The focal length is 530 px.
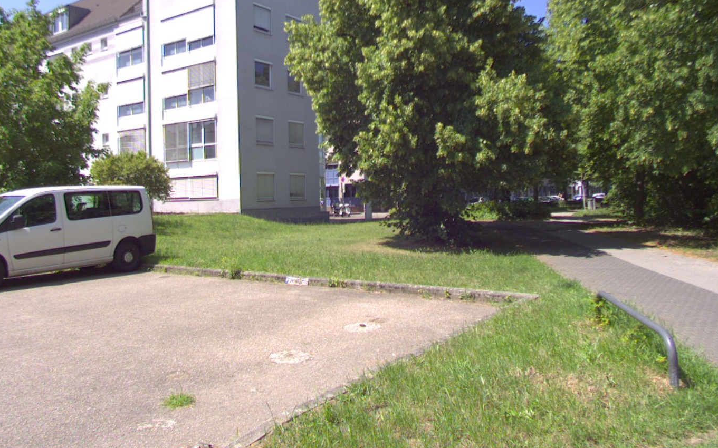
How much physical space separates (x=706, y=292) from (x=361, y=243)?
997 cm

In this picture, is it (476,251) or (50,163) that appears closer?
(476,251)

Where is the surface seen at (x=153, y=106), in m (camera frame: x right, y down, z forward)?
(-12.32, -6.84, 30.23)

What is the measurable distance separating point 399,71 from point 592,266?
6.05 metres

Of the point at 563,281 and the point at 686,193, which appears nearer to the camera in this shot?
the point at 563,281

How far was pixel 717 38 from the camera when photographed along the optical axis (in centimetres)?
1297

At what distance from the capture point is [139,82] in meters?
30.6

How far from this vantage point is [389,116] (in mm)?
12710

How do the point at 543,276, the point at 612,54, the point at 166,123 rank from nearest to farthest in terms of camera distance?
the point at 543,276 → the point at 612,54 → the point at 166,123

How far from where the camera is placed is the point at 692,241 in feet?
49.8

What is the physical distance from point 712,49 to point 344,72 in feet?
28.4

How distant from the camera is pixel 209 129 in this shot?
30384 millimetres

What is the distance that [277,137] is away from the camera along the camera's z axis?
29524mm

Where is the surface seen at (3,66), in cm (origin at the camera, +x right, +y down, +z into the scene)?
(-1117, -478, 1527)

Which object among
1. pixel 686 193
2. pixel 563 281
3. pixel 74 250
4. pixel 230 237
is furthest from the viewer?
pixel 686 193

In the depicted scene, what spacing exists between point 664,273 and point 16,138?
17.9 m

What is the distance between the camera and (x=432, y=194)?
1535 centimetres

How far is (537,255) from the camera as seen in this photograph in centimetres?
1243

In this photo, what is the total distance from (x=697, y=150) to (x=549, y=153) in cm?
321

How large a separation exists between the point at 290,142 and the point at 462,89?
18.4m

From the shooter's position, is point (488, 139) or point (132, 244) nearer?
point (132, 244)

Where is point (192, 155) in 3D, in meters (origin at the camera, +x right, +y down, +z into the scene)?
(-9.41, -3.77, 28.94)

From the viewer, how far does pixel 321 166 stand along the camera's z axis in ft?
114
